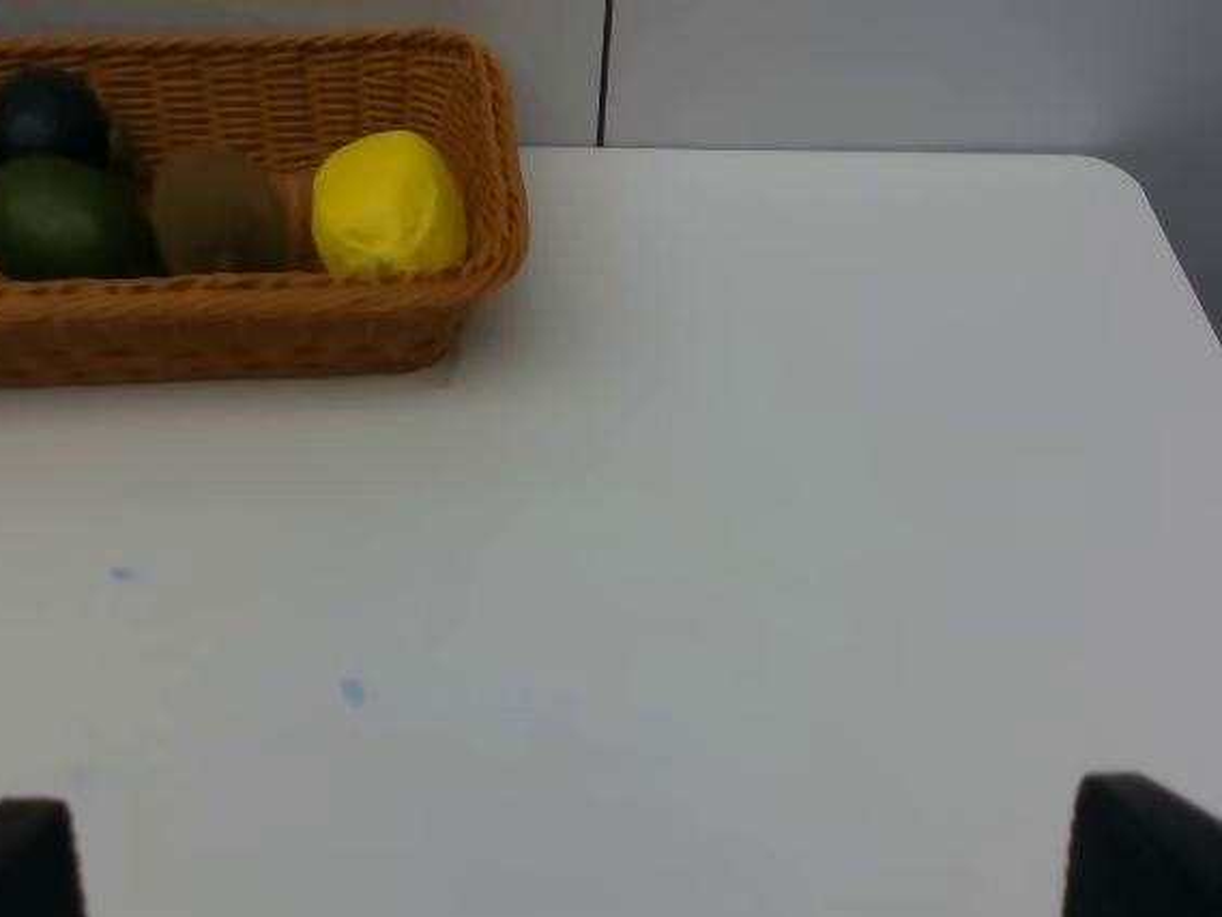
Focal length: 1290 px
**If the dark fruit near 46,108 had to go to where the lemon near 389,198 is, what would the move be in the camera's left/right, up/down and forward/back directions? In millimeters, please. No need to be exact.**
right by 135, down by 42, back by 35

**Suppose the fingers open to 20 millimetres. Is the lemon narrow enough to slip between them? Answer yes or no.**
No.

